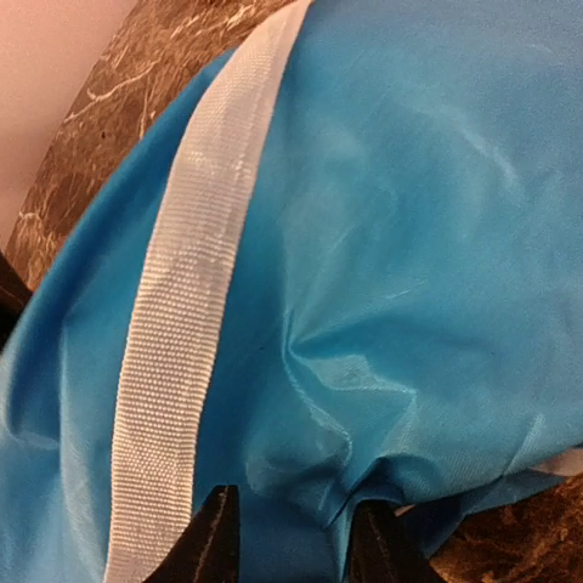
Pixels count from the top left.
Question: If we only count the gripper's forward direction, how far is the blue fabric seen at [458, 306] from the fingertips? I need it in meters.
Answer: Around 0.035 meters

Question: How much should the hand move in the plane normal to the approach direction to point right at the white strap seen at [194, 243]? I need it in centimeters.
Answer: 3.3 centimeters left, then 4.3 centimeters up

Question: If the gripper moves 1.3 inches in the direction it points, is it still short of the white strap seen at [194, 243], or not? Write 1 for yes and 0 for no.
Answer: 1

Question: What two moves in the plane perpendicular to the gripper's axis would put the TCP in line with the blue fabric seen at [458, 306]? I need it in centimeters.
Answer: 4.5 centimeters right, then 3.7 centimeters up

